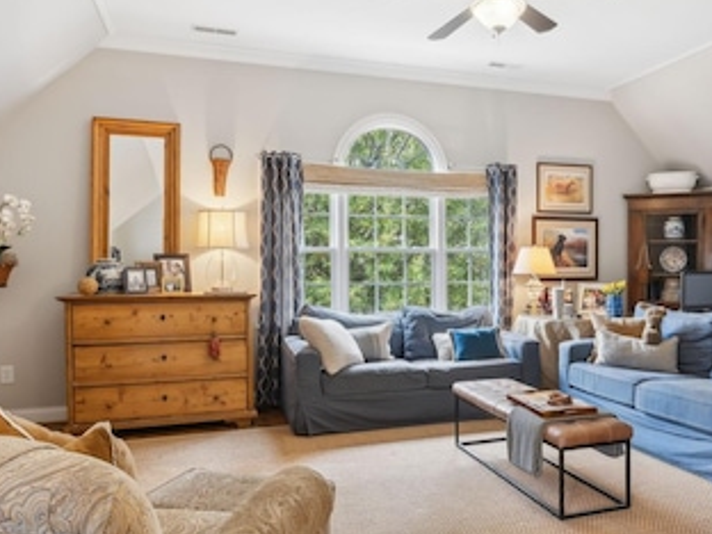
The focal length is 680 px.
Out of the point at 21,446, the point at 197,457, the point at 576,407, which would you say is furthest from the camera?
the point at 197,457

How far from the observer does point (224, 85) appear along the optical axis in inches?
220

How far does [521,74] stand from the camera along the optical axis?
19.6ft

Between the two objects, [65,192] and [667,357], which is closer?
[667,357]

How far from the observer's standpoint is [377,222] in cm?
601

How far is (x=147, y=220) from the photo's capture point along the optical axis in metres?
5.44

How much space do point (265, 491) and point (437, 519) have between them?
147cm

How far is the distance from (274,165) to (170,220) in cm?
89

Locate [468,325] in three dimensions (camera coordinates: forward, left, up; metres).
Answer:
(5.51, -0.95, -0.48)

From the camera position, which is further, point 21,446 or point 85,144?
point 85,144

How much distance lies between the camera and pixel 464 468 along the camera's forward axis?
3.84 metres

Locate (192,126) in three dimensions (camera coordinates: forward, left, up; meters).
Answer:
(5.53, 1.23, 1.09)

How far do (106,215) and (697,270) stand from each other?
5170 mm

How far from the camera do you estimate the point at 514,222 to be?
20.0 feet

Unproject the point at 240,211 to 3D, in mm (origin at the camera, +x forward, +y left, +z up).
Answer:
(5550, 871, 440)

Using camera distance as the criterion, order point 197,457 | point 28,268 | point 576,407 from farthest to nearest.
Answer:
1. point 28,268
2. point 197,457
3. point 576,407

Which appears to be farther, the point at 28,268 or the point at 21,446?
the point at 28,268

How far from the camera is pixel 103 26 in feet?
16.6

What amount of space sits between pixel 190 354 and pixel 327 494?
299 cm

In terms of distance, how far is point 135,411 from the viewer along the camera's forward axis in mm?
4866

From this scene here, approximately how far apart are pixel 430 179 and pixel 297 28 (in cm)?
172

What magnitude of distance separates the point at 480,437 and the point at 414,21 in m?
2.90

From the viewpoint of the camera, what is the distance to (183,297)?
4.94 meters
